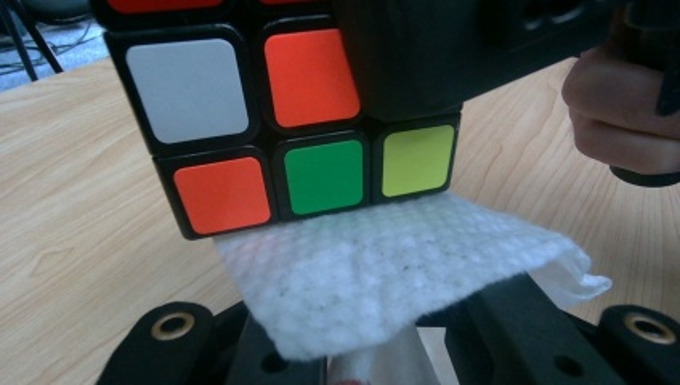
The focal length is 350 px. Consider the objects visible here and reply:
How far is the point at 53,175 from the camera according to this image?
0.226m

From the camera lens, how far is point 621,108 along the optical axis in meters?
0.094

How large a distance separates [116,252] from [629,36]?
0.235 metres

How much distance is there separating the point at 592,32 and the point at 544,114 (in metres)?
0.305

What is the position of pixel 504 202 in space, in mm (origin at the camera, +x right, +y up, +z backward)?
(111, -7, -234)

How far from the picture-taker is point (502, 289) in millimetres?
75

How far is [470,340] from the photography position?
2.90 inches

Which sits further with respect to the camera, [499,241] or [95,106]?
[95,106]

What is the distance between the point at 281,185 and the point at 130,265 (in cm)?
16.9

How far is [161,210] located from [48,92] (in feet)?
0.593

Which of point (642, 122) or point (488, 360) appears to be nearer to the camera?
point (488, 360)

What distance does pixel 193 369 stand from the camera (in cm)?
6.0

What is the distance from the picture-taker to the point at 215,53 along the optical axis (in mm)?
44

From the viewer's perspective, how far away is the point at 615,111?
0.314 feet

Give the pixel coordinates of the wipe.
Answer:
[385, 281]

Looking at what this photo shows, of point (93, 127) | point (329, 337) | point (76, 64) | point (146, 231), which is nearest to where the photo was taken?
point (329, 337)

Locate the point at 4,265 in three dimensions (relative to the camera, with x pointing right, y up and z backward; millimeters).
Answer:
(-176, -38, -182)

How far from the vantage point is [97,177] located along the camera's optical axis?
0.747ft
